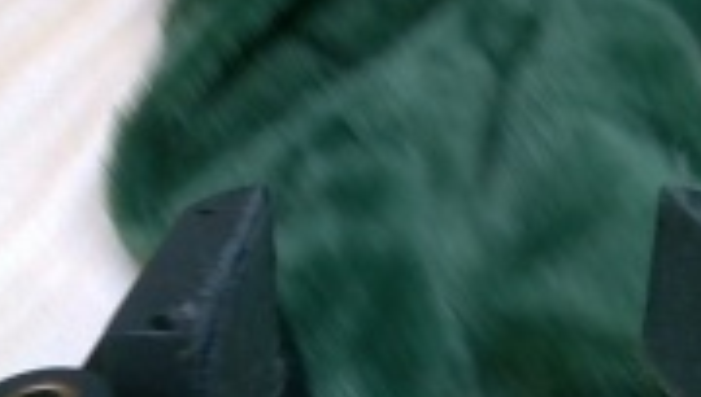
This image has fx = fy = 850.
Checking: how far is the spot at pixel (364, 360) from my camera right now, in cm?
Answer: around 15 centimeters
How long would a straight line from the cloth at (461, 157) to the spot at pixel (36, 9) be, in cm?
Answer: around 15 centimeters
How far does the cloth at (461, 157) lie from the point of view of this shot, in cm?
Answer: around 17 centimeters
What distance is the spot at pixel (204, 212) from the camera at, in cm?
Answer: around 10 centimeters
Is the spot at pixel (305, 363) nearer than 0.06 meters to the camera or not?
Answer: no
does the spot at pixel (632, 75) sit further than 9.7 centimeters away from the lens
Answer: yes
